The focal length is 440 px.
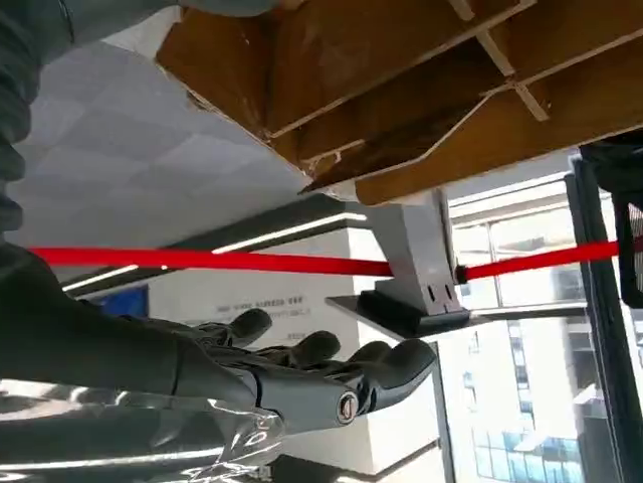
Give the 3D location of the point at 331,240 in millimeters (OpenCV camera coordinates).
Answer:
(75, -3, 3445)

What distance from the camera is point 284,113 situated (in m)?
0.19

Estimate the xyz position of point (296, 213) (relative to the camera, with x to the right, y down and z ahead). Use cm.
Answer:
(-21.2, -23.6, 373.4)

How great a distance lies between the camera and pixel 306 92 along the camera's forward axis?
181 millimetres

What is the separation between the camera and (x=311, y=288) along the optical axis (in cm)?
353.9

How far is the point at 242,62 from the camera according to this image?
19.0 centimetres

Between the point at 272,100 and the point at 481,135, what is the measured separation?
9.2 cm

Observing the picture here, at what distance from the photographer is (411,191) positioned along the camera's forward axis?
8.18 inches

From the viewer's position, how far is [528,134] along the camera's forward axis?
0.563 ft

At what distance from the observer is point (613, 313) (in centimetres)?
278.1

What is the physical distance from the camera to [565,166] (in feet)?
9.88

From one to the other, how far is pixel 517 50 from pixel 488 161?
0.05 meters

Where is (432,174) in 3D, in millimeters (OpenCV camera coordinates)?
(51, -31, 200)

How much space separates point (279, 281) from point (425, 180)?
143.20 inches

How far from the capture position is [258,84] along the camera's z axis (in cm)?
19.5
